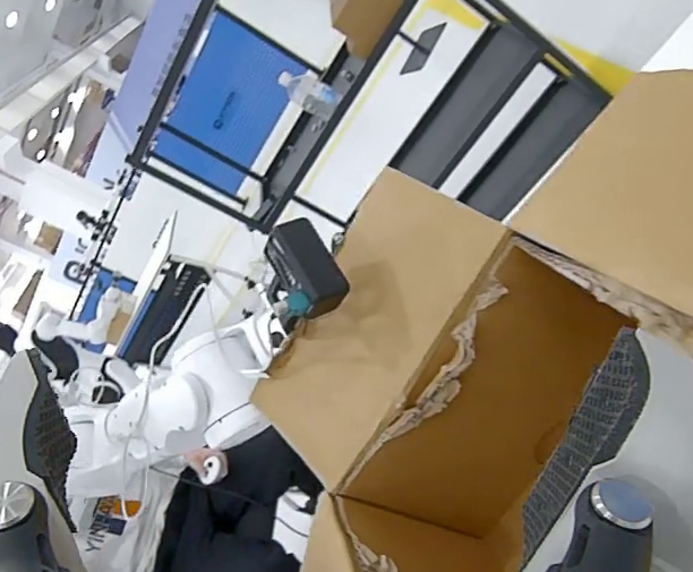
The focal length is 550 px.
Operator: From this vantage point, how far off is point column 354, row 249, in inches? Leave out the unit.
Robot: 19.6
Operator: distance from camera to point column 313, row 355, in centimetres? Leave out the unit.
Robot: 47.6
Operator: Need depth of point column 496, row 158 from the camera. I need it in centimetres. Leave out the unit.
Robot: 186.5
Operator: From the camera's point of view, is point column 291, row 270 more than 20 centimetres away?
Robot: yes
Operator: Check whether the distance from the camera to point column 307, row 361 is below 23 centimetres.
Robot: no
